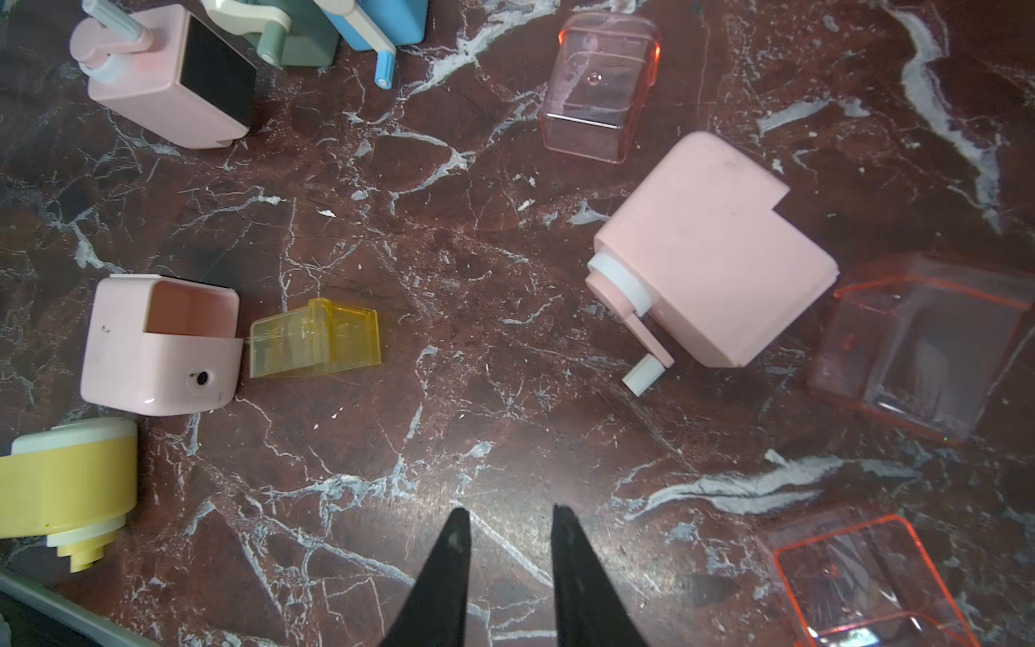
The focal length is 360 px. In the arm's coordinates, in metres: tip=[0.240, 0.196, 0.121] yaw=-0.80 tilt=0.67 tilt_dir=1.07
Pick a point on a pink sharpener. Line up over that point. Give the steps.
Pink sharpener: pixel (163, 346)
Going straight down, the gripper lands at: (557, 453)
Error right in the picture ≈ -0.222 m
Error up in the picture ≈ 0.054 m
Picture right, in the arm's axes = (cos(yaw), sin(yaw)) = (cos(-0.80), sin(-0.80)) = (0.697, -0.717)
Picture up, in the arm's axes = (-sin(yaw), cos(yaw)) = (0.717, 0.697)
Move = error right × picture right + error up × picture up = -0.222 × (0.697, -0.717) + 0.054 × (0.717, 0.697) = (-0.116, 0.197) m
New position = tip + move = (0.240, 0.196) + (-0.116, 0.197) = (0.124, 0.393) m
Length of the move = √((-0.116)² + 0.197²) = 0.229 m
Lined up to begin with (within 0.02 m)? 0.229 ≥ 0.02, so no
